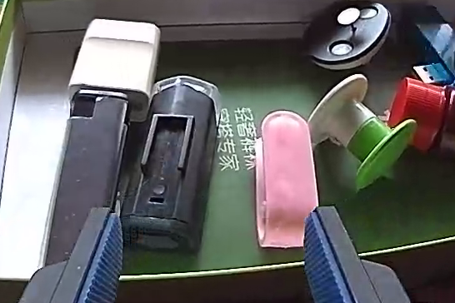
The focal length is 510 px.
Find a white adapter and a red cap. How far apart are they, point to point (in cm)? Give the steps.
White adapter: at (114, 61), depth ~ 20.6 cm
Red cap: at (416, 115), depth ~ 19.2 cm
Difference in the image plane ~ 12.2 cm
Depth difference = 20.6 - 19.2 = 1.4 cm
Straight-line distance = sqrt(difference in the image plane**2 + depth difference**2) = sqrt(12.2**2 + 1.4**2) = 12.3 cm
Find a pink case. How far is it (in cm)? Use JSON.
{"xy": [282, 178], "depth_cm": 16.8}
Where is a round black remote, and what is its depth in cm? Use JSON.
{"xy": [348, 34], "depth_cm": 23.3}
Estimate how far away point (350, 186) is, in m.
0.196
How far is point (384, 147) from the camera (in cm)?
17.4
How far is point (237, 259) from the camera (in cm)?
17.1
